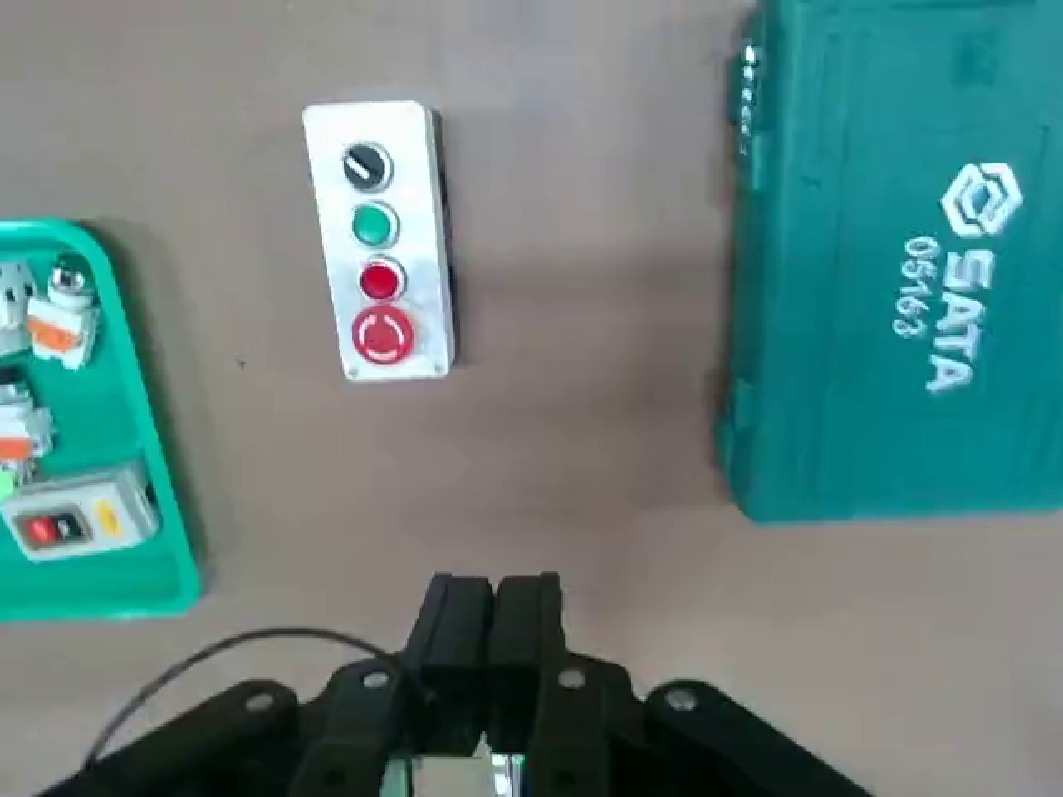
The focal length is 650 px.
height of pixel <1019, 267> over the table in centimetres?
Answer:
~7.3 centimeters
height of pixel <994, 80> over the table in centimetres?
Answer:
~7.1 centimeters
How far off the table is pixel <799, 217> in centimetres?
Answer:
~7.0 centimeters
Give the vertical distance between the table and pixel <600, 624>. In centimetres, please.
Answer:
~0.0 centimeters
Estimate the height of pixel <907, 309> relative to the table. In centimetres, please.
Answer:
~7.3 centimeters
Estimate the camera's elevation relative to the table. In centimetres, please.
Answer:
~47.2 centimeters
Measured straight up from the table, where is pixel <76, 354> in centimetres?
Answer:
~2.1 centimeters
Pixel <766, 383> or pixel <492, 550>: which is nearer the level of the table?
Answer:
pixel <492, 550>
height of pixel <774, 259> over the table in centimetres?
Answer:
~6.7 centimeters
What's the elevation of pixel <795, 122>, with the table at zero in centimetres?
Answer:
~6.8 centimeters
